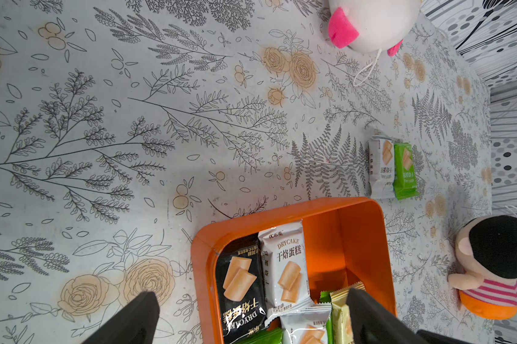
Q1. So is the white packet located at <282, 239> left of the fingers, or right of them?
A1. right

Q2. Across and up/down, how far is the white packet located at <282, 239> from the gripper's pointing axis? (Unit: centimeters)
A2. right: 3.0; down: 3.6

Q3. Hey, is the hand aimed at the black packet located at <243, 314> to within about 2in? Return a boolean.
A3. false

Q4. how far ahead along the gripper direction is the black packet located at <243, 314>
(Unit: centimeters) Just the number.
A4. 3.9

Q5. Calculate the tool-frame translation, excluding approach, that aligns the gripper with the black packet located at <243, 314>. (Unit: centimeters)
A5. left: 0.4; down: 7.2

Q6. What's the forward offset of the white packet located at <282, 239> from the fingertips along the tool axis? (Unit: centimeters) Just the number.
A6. 7.9

